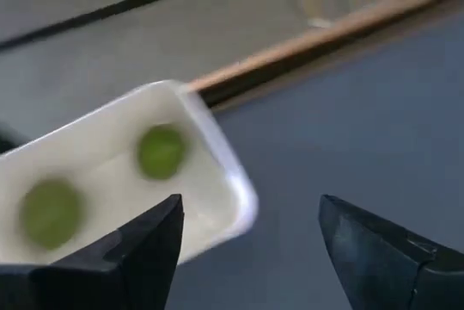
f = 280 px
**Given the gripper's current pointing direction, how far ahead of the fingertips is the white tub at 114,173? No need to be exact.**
16 cm

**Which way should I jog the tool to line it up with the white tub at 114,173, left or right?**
Left

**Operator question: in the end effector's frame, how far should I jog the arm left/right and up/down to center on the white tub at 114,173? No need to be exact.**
Left by 13 cm, then down by 6 cm

